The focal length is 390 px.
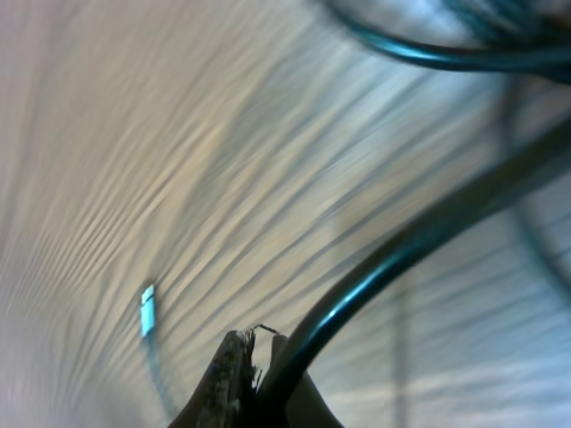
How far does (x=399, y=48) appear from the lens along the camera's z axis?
0.341ft

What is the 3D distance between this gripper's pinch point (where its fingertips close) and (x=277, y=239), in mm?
63

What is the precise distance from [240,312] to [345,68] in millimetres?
121

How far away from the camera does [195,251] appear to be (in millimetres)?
183

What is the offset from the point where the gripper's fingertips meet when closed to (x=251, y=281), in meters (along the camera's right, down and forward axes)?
(-0.010, -0.005, 0.077)

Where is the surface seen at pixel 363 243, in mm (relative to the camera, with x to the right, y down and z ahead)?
(27, 10, 134)

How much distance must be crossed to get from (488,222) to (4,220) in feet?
1.08

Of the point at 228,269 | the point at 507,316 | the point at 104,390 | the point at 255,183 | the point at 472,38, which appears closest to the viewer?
the point at 472,38

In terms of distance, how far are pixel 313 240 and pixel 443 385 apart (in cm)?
7.0

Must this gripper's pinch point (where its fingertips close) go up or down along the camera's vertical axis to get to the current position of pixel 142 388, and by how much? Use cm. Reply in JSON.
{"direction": "down", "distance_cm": 9.5}

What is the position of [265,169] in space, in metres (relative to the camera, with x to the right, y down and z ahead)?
(-0.007, -0.016, 0.143)

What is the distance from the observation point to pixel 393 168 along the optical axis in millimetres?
119

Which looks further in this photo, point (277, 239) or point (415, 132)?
point (277, 239)

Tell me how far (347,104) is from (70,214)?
0.19 metres

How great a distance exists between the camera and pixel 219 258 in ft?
0.58

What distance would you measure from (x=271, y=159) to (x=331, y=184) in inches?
0.94

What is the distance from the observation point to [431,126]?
0.11 meters

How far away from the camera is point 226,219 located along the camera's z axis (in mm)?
163

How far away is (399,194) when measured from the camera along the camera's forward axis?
0.396 ft

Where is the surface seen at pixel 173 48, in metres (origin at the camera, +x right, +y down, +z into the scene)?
(-0.042, -0.062, 0.141)

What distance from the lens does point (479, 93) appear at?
99 millimetres

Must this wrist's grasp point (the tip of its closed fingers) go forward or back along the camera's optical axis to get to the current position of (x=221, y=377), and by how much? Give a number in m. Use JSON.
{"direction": "back", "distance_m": 0.025}

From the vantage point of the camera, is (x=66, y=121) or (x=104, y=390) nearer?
(x=66, y=121)

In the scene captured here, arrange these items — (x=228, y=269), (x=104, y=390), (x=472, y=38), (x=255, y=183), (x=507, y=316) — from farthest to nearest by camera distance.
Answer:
(x=104, y=390) → (x=228, y=269) → (x=255, y=183) → (x=507, y=316) → (x=472, y=38)

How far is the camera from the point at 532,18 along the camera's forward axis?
8.8 cm

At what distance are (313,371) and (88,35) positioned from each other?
17.8 cm
